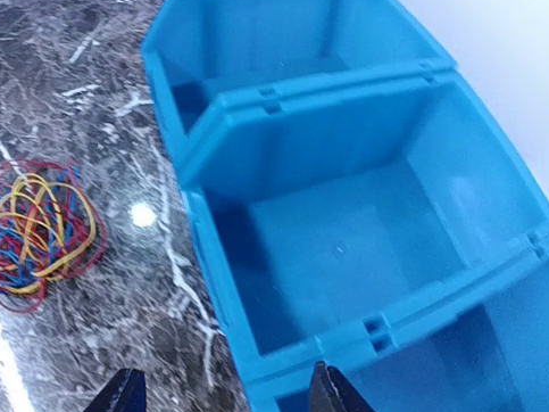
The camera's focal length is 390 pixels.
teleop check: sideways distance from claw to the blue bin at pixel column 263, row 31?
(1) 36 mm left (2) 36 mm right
(2) 36 mm right
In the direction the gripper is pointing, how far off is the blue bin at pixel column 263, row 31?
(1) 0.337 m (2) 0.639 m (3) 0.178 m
(1) 0.337 m
